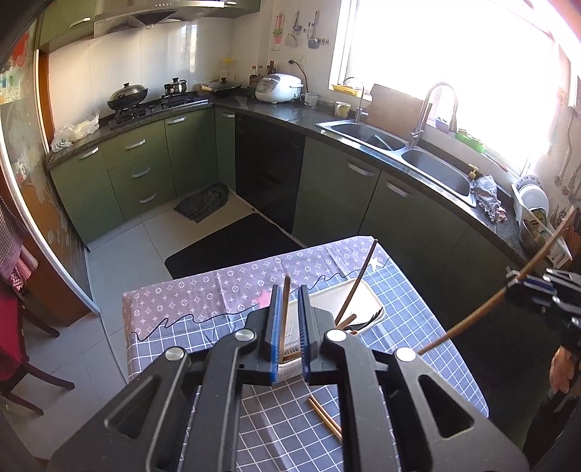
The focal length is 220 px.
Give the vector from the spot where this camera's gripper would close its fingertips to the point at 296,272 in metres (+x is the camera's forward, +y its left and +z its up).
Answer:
(0.328, -0.015, -0.037)

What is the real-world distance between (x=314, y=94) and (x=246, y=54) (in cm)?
79.5

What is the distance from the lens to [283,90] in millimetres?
1254

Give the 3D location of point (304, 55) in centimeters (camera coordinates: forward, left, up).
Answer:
(124.2, -11.3, 134.4)

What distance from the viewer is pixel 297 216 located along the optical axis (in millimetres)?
1316

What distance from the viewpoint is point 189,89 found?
1.490 metres

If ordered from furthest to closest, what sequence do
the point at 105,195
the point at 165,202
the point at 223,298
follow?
the point at 165,202
the point at 105,195
the point at 223,298

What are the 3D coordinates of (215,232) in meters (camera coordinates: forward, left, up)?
(1.508, 0.512, 0.038)

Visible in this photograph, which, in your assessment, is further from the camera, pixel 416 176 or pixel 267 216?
pixel 267 216

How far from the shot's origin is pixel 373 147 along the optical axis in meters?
0.847

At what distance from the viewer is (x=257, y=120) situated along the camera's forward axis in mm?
1143

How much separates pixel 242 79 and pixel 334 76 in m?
0.868

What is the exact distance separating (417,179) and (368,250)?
39.3 centimetres

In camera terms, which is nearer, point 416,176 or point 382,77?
point 416,176

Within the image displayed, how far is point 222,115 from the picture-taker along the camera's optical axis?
1354mm

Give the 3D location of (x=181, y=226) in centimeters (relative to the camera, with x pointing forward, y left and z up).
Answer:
(152.8, 79.5, 8.9)

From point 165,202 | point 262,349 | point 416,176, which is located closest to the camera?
point 262,349

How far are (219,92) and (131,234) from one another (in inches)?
51.08

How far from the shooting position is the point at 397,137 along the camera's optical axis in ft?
3.493

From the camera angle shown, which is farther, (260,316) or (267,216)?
(267,216)

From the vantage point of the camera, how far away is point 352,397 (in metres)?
0.049

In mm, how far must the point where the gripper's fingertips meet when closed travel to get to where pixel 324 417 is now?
272

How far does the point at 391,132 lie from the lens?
1089 mm

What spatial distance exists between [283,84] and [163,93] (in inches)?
41.72

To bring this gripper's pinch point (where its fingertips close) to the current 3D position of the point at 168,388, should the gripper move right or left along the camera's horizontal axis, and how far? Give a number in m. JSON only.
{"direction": "left", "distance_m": 0.036}

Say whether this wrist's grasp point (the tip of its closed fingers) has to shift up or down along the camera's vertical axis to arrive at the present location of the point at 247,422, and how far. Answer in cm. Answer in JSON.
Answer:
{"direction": "down", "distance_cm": 23.8}

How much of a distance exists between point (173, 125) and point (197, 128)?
0.654ft
